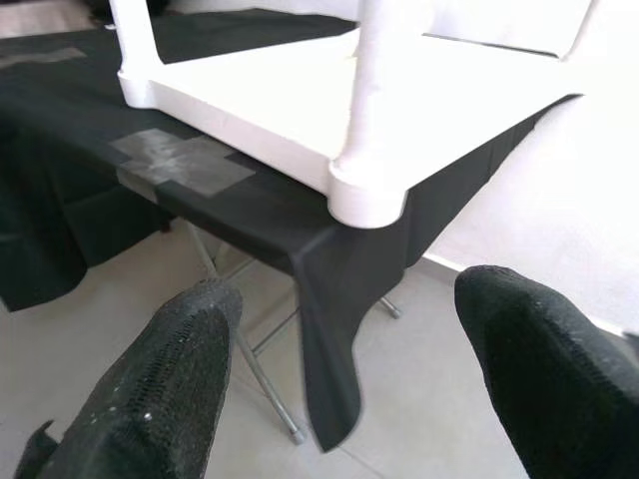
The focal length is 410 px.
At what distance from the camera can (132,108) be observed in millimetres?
525

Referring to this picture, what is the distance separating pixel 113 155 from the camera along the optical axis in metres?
0.415

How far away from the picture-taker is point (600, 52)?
79.7cm

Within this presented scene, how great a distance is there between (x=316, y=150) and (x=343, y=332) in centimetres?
15.7

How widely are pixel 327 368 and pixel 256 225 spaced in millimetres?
127

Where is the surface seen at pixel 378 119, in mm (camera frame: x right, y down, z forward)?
(37, -79, 269)

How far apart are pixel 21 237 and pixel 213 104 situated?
0.637 metres

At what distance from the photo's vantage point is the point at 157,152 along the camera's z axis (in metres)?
0.421

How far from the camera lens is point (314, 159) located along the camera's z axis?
34.8 cm

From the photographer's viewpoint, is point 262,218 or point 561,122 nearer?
point 262,218

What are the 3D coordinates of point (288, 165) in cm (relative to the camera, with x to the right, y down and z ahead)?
(-3.2, -6.7, 37.2)

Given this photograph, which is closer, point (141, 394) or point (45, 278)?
point (141, 394)

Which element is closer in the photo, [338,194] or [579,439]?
[579,439]

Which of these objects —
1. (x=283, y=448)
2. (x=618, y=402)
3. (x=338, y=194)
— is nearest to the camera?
(x=618, y=402)

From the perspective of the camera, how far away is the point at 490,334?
84 mm

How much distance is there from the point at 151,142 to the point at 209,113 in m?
0.071

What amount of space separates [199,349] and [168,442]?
0.054 feet

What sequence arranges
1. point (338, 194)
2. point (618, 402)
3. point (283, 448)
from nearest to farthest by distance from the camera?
point (618, 402), point (338, 194), point (283, 448)

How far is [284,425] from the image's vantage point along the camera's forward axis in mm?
859

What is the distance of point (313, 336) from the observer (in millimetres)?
305

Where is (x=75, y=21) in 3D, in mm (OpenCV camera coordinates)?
(-680, -597, 1113)

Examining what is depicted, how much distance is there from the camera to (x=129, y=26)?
1.577ft

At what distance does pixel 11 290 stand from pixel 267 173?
2.573 ft
